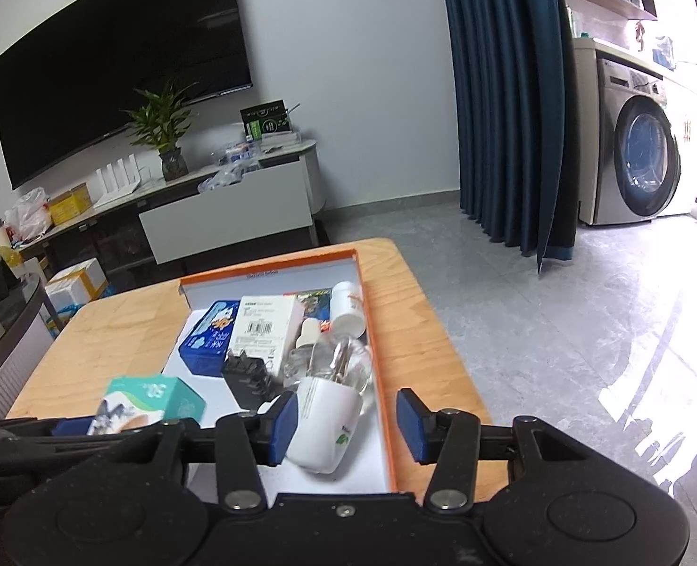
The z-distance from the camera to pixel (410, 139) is 157.6 centimetres.
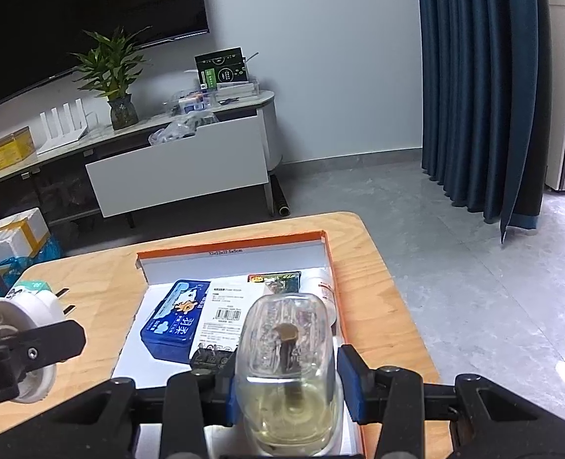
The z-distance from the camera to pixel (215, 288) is 33.1 centimetres.
